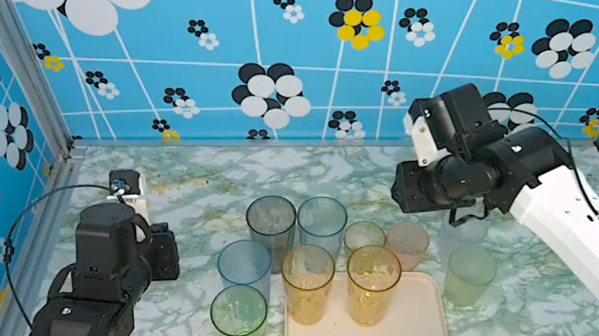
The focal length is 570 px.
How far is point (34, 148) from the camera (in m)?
1.166
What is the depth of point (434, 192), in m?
0.697
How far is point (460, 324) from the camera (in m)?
0.960
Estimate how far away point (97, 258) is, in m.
0.580
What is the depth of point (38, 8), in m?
1.019
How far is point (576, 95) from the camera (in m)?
1.174
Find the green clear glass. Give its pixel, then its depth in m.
(238, 322), 0.836 m
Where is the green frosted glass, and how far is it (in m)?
(465, 289), 0.977 m
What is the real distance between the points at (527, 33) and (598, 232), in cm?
66.8
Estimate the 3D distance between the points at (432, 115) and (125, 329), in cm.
40.6
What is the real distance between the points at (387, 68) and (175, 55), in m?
0.419
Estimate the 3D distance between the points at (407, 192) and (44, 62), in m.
0.786
